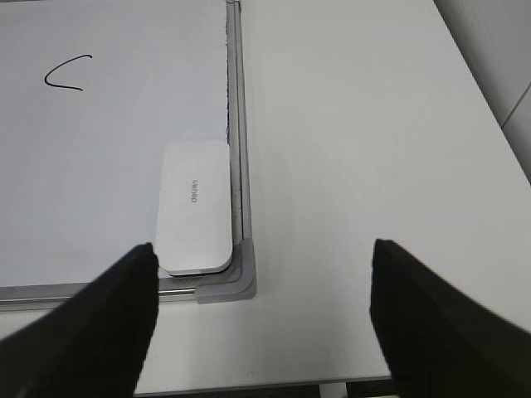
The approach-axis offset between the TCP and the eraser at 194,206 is 21.3 cm.
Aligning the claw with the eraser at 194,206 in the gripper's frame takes 5.6 cm left and 9.0 cm down.
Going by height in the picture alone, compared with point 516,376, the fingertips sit higher.
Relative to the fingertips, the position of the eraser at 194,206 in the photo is higher.
